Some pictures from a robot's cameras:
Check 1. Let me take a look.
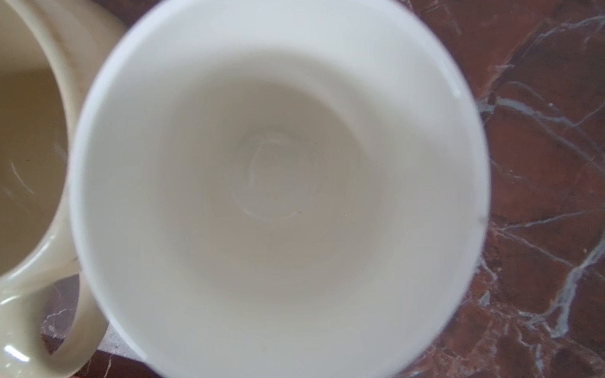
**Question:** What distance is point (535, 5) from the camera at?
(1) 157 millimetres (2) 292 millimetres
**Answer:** 1

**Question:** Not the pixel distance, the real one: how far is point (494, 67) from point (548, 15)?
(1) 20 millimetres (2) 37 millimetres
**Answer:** 2

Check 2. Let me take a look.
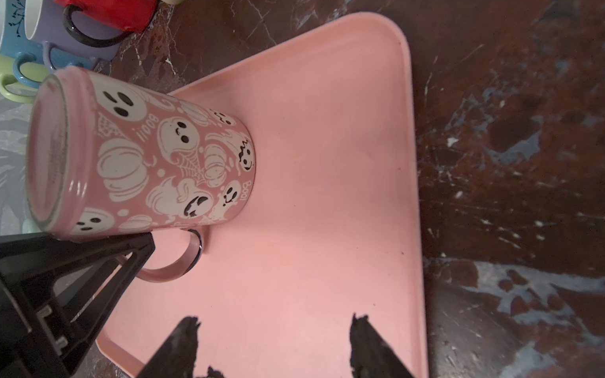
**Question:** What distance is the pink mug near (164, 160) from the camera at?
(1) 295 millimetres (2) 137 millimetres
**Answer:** 2

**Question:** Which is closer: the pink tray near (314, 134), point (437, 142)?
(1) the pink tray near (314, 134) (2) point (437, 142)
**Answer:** 2

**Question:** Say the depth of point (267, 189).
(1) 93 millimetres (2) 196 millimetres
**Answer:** 2

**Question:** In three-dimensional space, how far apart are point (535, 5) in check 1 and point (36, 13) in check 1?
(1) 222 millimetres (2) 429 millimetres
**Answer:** 1

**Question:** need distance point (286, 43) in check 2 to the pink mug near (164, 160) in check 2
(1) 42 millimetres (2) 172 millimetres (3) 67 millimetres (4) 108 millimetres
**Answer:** 4

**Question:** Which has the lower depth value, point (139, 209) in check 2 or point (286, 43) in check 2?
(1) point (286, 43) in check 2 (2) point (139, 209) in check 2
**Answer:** 2

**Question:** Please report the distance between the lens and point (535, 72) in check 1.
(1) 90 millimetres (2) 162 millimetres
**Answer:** 2

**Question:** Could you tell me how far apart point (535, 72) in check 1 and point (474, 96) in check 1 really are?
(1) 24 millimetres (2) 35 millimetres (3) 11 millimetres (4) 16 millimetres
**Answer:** 2

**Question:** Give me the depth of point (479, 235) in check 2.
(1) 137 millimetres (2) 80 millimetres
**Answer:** 1

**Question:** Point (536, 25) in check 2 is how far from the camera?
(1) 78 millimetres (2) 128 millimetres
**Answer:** 2

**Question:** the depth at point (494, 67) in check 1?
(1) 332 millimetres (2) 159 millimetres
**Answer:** 2

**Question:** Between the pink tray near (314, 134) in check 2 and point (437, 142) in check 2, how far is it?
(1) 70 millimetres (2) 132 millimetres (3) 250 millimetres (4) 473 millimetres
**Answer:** 1

